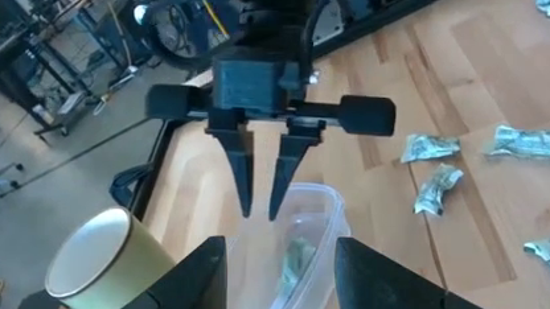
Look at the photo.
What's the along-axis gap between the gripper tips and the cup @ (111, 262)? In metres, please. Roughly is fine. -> The cup @ (111, 262): 0.20 metres.
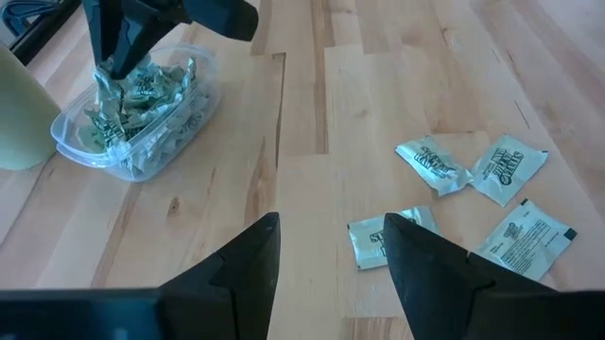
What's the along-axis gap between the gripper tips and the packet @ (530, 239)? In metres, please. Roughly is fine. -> The packet @ (530, 239): 0.07 metres.
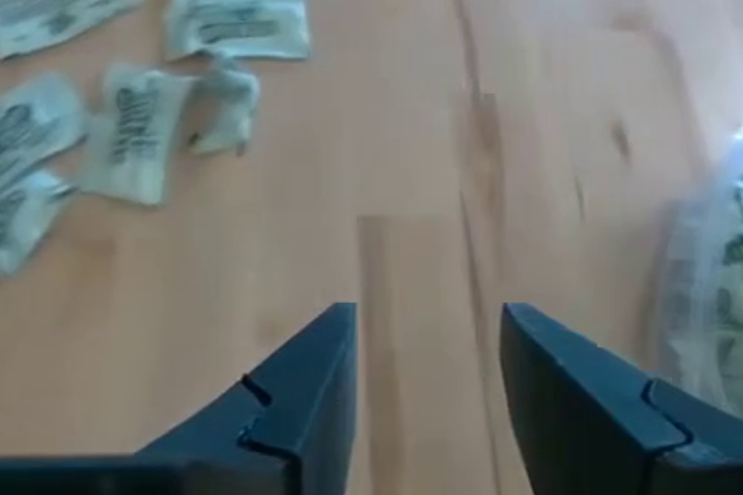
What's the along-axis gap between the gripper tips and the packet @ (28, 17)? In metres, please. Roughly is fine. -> The packet @ (28, 17): 0.16 metres.
